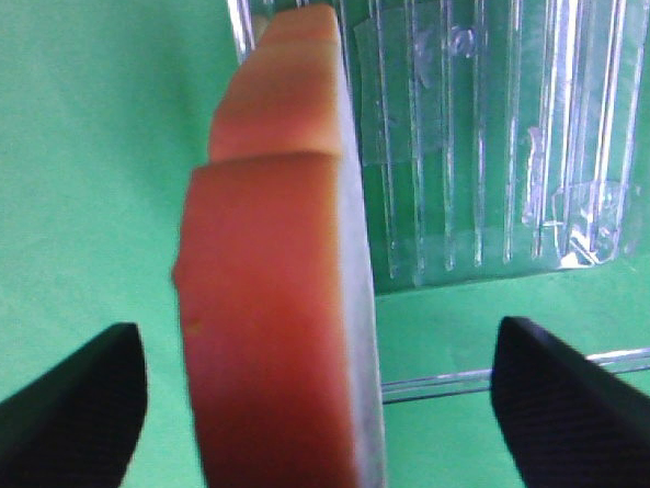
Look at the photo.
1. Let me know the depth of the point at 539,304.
223 mm.
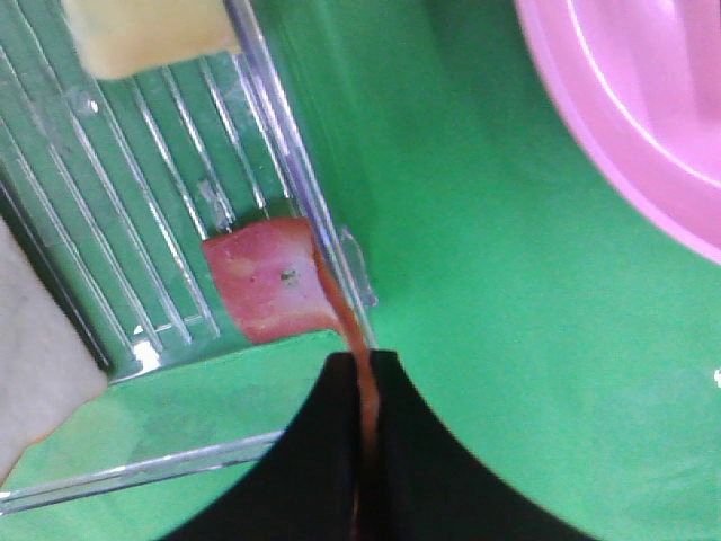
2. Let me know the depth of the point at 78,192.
178 mm.
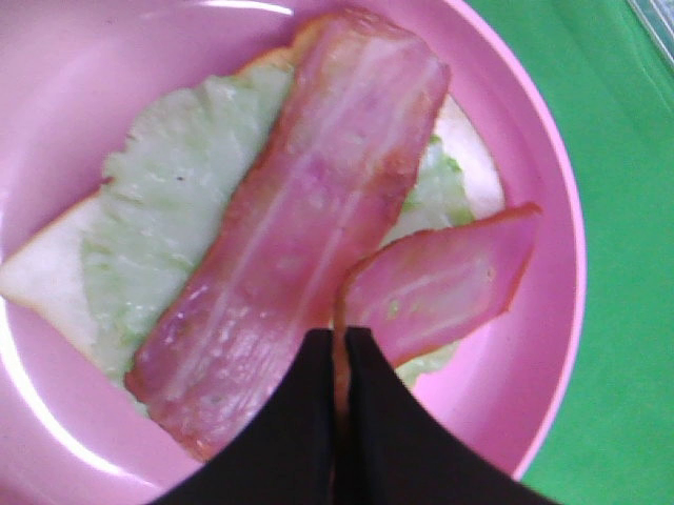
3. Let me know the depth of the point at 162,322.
142 mm.
